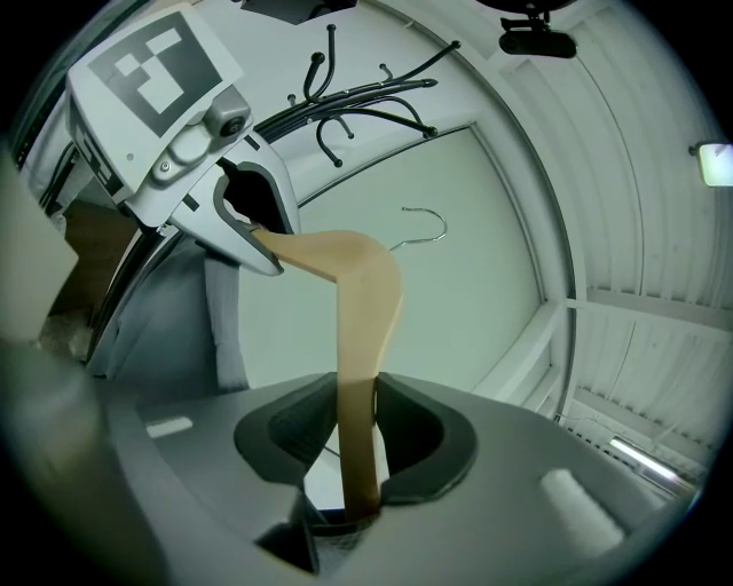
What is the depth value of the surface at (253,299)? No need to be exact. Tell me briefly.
The depth of the surface at (253,299) is 0.67 m.
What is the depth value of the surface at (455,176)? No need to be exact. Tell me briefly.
The depth of the surface at (455,176) is 0.83 m.
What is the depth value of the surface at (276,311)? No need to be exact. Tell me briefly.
The depth of the surface at (276,311) is 0.69 m.
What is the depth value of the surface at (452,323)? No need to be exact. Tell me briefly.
The depth of the surface at (452,323) is 0.90 m.
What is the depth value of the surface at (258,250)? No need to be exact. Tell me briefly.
The depth of the surface at (258,250) is 0.12 m.
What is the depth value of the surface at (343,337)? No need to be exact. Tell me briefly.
The depth of the surface at (343,337) is 0.11 m.
